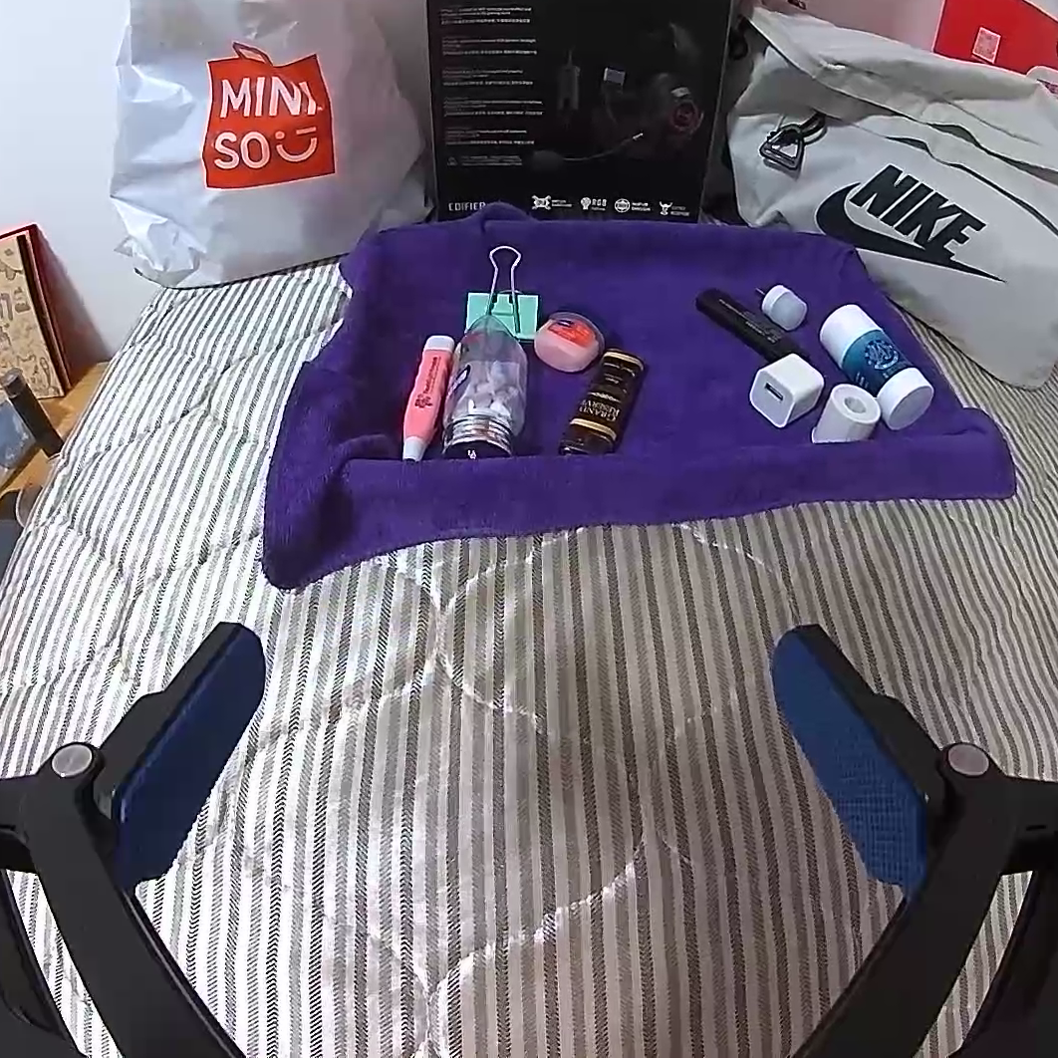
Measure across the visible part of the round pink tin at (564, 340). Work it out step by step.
Real span ≈ 3.4 cm
Edge pixels: (545, 323), (591, 363)
Apparent span = √((591 − 545)² + (363 − 323)²) = 61 px
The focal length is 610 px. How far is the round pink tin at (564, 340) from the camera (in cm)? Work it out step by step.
Distance = focal length × real span ÷ apparent span = 610 × 3.4 ÷ 61 = 34.0 cm
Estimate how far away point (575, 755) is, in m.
0.202
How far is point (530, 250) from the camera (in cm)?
38.7
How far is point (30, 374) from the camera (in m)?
0.571
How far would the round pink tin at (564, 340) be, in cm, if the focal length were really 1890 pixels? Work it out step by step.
Distance = focal length × real span ÷ apparent span = 1890 × 3.4 ÷ 61 = 105.3 cm
